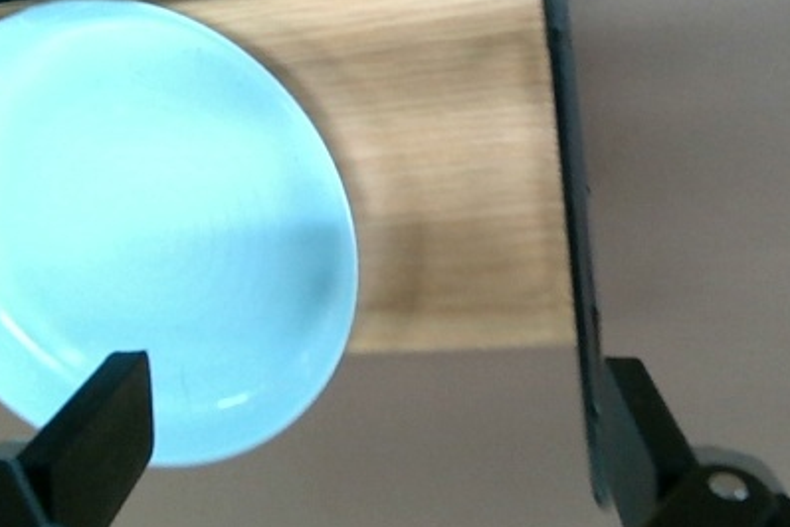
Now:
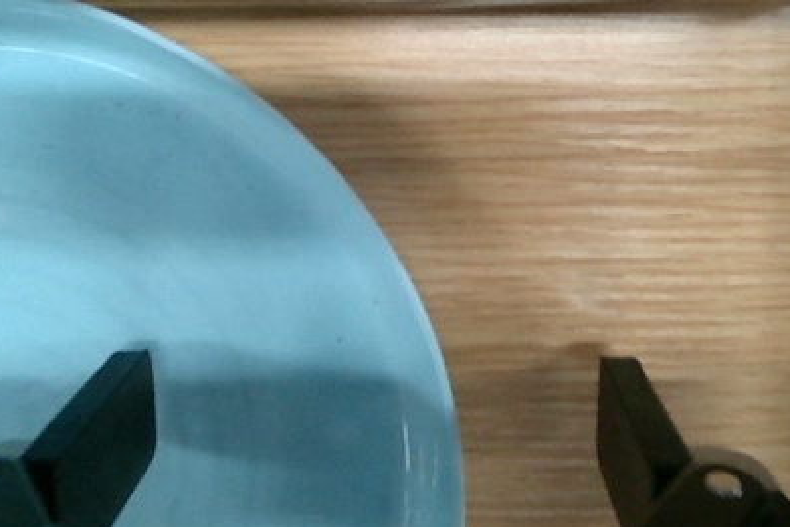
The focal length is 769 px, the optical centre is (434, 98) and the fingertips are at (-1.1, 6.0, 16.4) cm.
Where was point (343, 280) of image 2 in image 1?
[292, 141]
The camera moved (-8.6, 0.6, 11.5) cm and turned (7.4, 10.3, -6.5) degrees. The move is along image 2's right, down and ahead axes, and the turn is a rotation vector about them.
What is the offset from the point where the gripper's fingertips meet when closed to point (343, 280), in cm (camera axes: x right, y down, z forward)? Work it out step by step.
In image 1: (292, 141)
Lens distortion: small
With the camera's turn undone = (292, 141) rotated by (-7.4, -10.3, 6.5) degrees = (129, 221)
Shift in x = 129 - 343 = -214 px
Pixels from centre = 129 - 434 = -305 px
Depth = (focal length * move right - pixels from centre * move ahead) / shift = (769 * (-8.6) - (-305) * 11.5) / (-214) = (-6613.4 - (-3507.5)) / (-214) = -3105.9 / (-214) = 14.5 cm
Right of the camera = (x - centre x) * depth / focal length = (343 - 434) * 14.5 / 769 = -1.7 cm
Down from the camera = (y - centre y) * depth / focal length = (280 - 98) * 14.5 / 769 = 3.4 cm
From the fingertips = (right, down, depth) - fingertips = (-1.7, 3.4, 14.5) - (-1.1, 6.0, 16.4) = (-0.6, -2.6, -1.9) cm
Between the fingers? no
